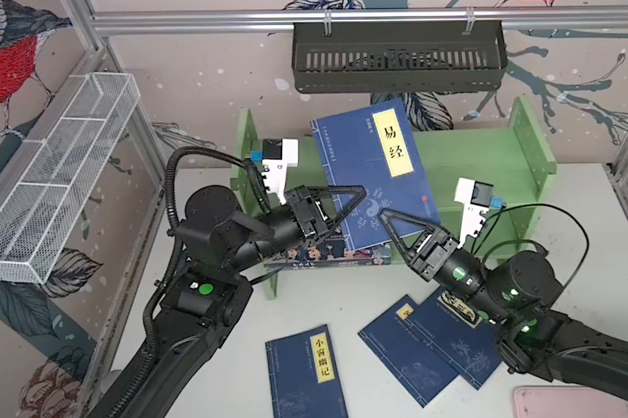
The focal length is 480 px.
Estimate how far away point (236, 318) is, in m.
0.558
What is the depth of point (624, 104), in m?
1.124
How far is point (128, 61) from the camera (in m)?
1.022
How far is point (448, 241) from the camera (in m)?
0.583
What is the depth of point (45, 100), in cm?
85.8
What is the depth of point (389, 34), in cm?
94.8
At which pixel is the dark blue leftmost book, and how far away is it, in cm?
(307, 389), 86.5 cm
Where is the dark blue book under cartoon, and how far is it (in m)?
(402, 336), 0.928 m
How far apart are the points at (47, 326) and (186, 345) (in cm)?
51.6
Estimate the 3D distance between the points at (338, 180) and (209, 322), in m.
0.240
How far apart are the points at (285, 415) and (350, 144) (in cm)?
50.1
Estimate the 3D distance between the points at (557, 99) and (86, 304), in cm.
110.6
